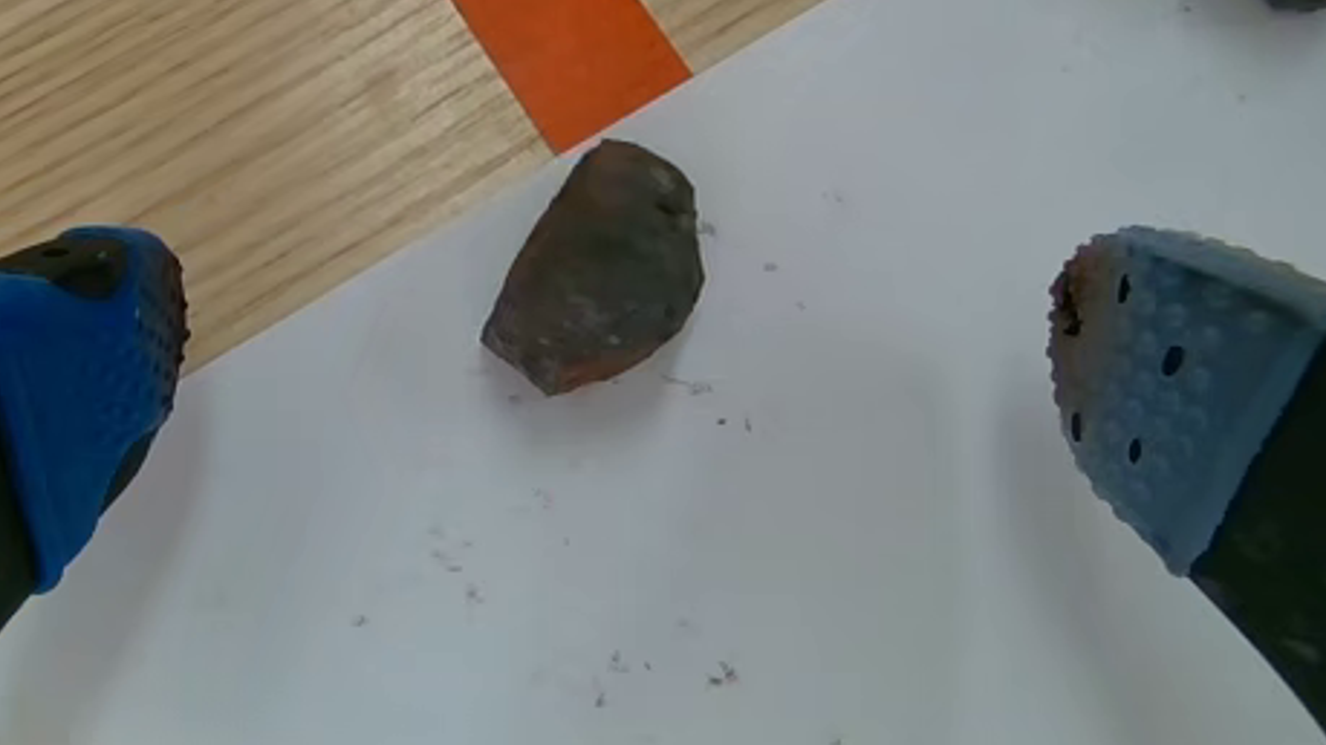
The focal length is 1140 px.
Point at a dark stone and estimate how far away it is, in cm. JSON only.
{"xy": [593, 275], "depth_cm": 11.1}
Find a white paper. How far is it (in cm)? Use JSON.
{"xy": [741, 720], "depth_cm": 12.0}
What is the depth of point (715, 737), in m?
0.120
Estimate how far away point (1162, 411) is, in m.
0.097
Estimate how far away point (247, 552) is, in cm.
12.3
